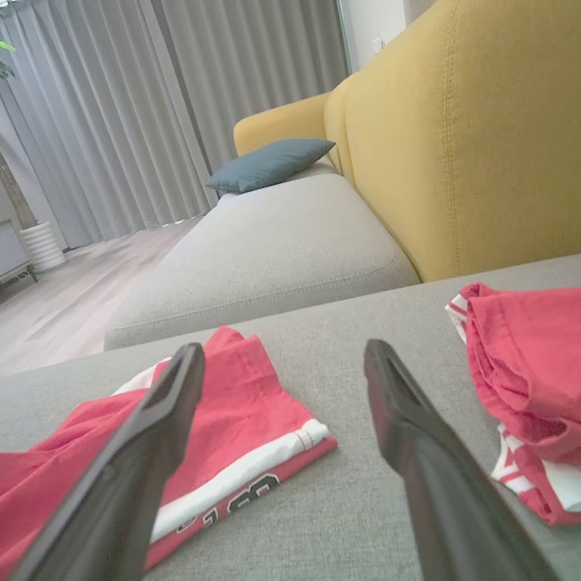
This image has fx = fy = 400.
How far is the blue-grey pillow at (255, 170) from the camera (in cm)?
180.5
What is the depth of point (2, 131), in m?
3.330
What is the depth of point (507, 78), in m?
0.437
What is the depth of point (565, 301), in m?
0.237
